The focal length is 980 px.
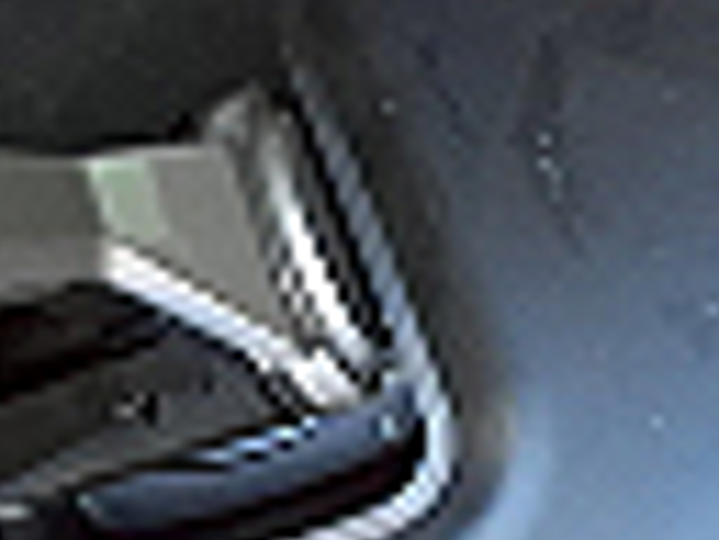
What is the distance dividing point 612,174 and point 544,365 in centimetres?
7.8

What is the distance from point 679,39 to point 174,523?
29.9 centimetres

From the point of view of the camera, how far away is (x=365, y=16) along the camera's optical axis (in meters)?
0.413

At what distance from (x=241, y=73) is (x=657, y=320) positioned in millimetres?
208

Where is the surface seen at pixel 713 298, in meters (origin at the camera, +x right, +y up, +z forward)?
(0.128, -0.009, 0.380)

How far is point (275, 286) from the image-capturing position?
0.316 meters

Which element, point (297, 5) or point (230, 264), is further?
point (297, 5)

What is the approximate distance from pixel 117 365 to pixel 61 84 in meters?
0.268

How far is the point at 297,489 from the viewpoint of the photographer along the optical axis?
44.4 centimetres

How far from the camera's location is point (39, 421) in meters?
0.211

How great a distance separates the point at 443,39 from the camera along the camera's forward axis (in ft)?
1.329

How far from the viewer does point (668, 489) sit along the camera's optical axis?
38.1cm

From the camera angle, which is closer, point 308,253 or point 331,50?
point 308,253

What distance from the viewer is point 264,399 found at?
343 millimetres

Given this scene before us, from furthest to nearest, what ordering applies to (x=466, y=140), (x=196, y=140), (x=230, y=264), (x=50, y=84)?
1. (x=50, y=84)
2. (x=466, y=140)
3. (x=196, y=140)
4. (x=230, y=264)

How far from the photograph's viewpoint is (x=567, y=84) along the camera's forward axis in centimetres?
39.3

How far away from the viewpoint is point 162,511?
0.456 metres

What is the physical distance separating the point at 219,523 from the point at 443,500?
0.108 m

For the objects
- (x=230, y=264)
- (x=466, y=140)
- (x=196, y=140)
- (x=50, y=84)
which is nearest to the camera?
(x=230, y=264)

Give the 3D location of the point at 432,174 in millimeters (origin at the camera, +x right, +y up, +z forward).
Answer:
(29, 39, 404)

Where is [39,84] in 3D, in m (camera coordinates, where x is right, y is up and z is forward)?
(-0.163, 0.094, 0.479)

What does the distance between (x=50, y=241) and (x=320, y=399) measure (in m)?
0.152

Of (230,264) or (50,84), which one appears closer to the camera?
(230,264)
